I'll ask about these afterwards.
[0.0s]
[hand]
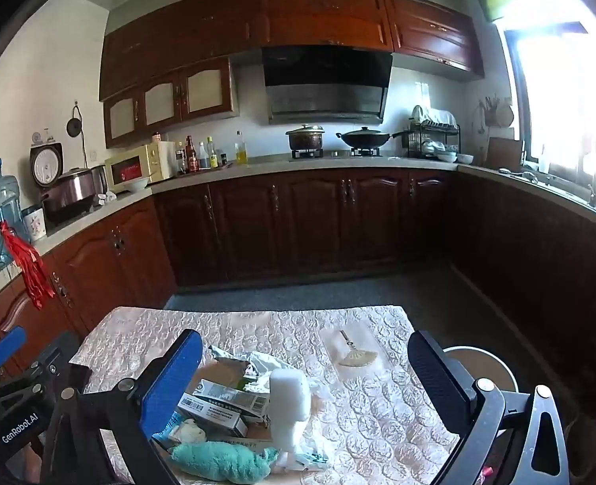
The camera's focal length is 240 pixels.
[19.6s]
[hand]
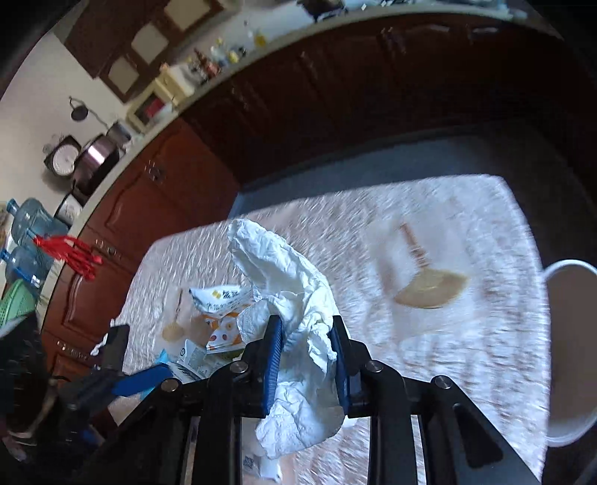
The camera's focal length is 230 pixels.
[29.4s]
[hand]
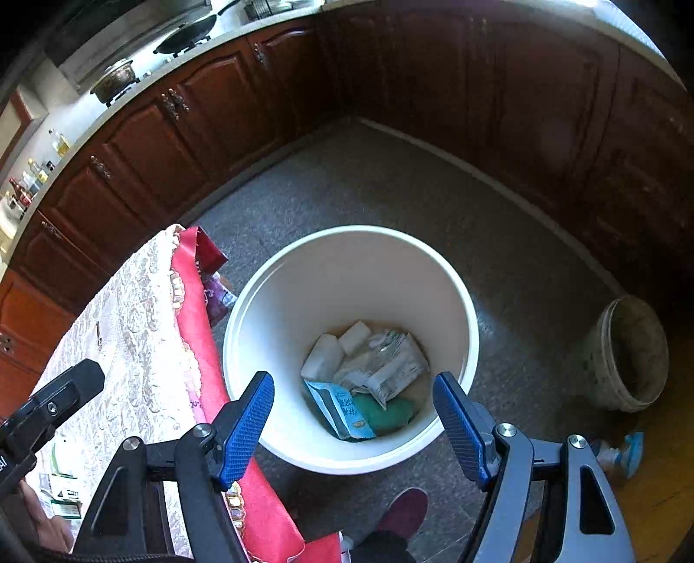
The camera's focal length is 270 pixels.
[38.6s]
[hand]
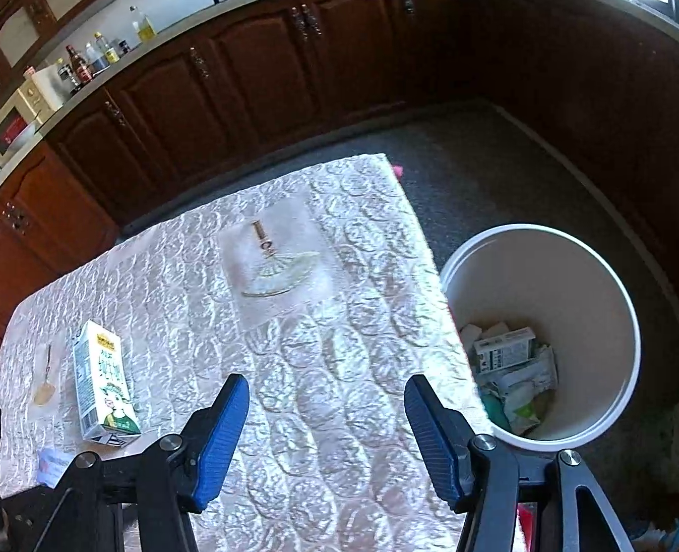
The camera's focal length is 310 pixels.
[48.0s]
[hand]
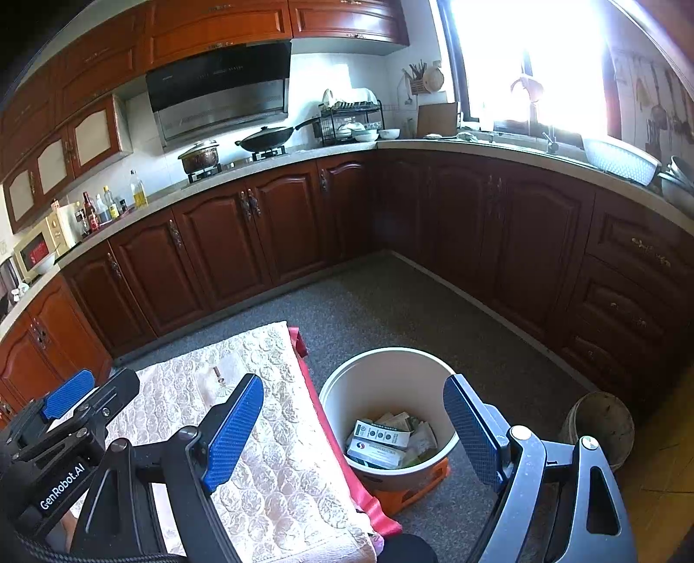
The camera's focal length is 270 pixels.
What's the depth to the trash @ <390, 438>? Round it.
53 cm

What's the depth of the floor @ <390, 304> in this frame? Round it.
144 cm

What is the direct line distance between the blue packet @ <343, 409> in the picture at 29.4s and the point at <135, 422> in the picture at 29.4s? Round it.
29 cm

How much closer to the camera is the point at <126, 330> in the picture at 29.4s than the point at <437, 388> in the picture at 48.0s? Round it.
31 cm

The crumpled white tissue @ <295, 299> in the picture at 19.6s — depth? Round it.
11 cm

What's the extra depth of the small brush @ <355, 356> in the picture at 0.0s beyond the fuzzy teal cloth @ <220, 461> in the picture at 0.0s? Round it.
23 cm

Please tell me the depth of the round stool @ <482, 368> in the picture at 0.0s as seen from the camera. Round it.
43 cm

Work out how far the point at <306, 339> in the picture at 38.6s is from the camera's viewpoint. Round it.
23 cm

